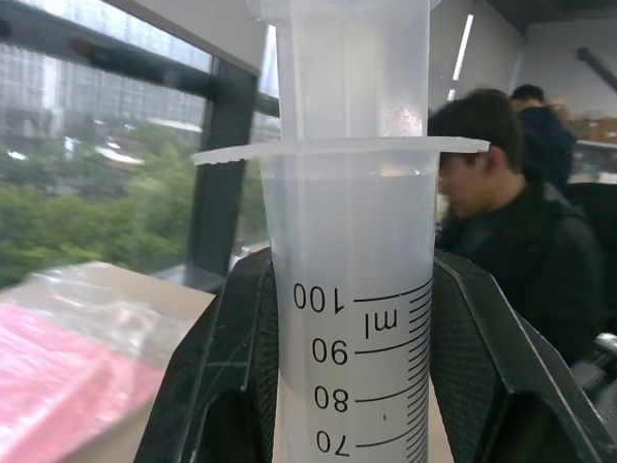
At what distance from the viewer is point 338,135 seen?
0.250ft

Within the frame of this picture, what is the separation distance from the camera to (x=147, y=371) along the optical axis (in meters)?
0.419

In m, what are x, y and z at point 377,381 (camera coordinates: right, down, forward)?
(0.013, 0.029, 0.077)

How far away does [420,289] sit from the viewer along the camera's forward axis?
7.7 centimetres

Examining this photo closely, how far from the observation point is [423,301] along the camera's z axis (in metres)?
0.078

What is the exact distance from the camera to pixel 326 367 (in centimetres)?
7.9

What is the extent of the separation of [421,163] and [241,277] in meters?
0.040

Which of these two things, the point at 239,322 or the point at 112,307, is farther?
the point at 112,307

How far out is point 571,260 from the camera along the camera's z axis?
0.816 meters

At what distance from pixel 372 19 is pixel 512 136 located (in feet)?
2.931

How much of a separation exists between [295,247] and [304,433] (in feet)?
0.132

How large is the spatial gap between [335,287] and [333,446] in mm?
35

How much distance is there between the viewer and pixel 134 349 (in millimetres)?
434

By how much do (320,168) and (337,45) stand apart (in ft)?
0.072

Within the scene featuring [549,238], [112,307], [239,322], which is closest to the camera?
[239,322]

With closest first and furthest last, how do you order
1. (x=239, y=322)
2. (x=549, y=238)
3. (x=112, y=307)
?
(x=239, y=322)
(x=112, y=307)
(x=549, y=238)

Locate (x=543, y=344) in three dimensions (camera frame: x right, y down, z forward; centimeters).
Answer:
(3.6, 1.7, 6.2)

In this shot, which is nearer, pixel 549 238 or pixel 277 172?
pixel 277 172

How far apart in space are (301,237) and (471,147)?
0.037 metres

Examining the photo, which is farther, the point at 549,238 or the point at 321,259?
the point at 549,238

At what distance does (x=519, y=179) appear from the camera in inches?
34.11

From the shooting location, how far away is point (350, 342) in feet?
0.249

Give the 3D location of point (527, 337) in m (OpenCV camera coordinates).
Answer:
(0.034, 0.016, 0.063)
